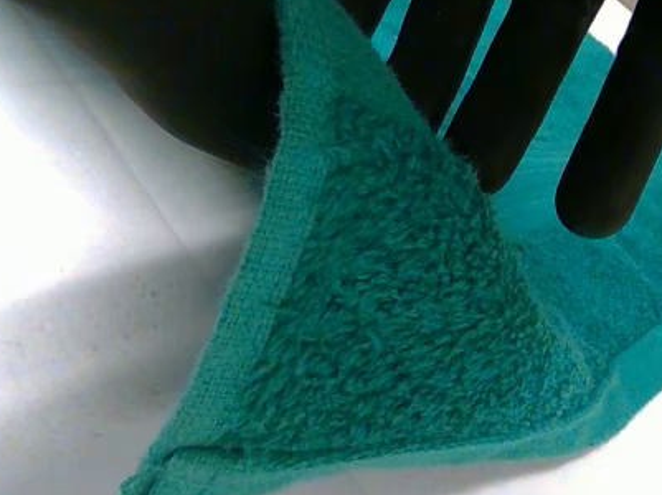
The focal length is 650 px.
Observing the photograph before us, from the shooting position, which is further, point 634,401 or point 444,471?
point 634,401

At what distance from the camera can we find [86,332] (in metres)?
0.14

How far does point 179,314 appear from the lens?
0.15 meters

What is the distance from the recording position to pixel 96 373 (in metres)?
0.13

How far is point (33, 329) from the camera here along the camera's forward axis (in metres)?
0.14

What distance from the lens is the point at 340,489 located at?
0.460ft

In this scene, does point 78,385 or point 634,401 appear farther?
point 634,401

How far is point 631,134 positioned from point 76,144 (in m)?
0.13

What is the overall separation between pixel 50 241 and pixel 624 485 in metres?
0.16

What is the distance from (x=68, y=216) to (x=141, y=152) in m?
0.03

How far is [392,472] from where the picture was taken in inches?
5.79

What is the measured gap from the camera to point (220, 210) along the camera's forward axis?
0.17 m

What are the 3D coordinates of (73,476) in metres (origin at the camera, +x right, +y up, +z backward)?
(-0.046, -0.041, -0.123)

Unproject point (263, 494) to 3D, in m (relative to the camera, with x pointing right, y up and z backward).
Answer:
(-0.013, -0.048, -0.131)

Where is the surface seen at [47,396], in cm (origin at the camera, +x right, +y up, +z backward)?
(-5.3, -2.8, -12.9)

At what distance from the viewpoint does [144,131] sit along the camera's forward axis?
0.17 metres

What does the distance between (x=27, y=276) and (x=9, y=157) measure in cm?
3.2

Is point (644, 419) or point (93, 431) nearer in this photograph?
point (93, 431)

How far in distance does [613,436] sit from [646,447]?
0.044 ft

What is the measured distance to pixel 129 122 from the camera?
0.563 feet
